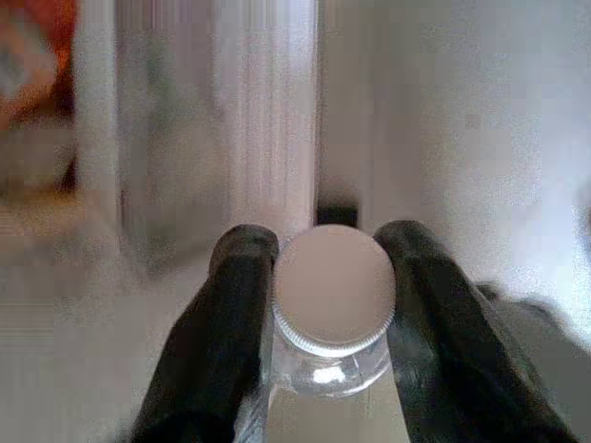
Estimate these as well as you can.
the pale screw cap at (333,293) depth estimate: 0.083 metres
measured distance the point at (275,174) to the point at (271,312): 0.439 metres
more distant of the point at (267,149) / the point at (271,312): The point at (267,149)
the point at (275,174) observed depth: 0.510 metres
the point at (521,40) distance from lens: 0.563 metres
